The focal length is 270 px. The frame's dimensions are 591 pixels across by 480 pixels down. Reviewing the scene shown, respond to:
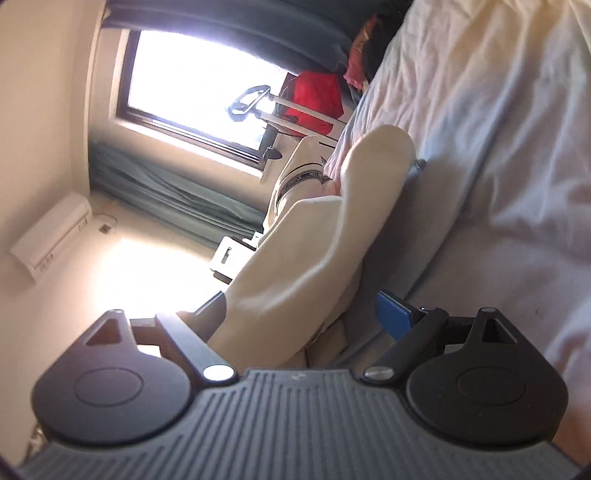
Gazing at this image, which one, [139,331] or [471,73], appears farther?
[471,73]

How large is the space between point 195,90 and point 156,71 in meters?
0.386

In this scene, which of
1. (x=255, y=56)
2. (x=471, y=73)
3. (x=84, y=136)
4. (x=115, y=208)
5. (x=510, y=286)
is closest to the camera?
(x=510, y=286)

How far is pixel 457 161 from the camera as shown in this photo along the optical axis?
18.4cm

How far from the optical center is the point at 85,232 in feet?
5.864

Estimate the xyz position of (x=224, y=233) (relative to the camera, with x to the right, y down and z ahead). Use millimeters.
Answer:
(-607, 32, 2134)

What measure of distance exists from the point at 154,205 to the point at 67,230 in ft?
2.639

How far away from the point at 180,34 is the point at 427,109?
68.89 inches

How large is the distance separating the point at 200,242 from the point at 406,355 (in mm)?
2348

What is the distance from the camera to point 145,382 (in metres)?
0.047

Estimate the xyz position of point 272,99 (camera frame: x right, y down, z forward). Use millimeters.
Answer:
(-140, -632, 1232)

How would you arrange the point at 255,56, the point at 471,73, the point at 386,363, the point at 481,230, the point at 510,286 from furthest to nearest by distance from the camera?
the point at 255,56 → the point at 471,73 → the point at 481,230 → the point at 510,286 → the point at 386,363

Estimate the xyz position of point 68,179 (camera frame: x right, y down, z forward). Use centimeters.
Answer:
(-207.2, -44.1, 177.0)

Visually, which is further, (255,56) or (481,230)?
(255,56)

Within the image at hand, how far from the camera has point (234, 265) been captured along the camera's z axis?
1552mm

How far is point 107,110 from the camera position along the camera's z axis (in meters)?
1.718

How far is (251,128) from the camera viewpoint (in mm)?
1893

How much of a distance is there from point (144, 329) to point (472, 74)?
304 millimetres

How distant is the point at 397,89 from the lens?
399mm

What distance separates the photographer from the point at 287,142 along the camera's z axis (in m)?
1.757

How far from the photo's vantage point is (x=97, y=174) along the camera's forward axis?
6.549 ft

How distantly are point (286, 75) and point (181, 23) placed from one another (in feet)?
2.566

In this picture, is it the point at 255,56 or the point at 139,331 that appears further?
the point at 255,56
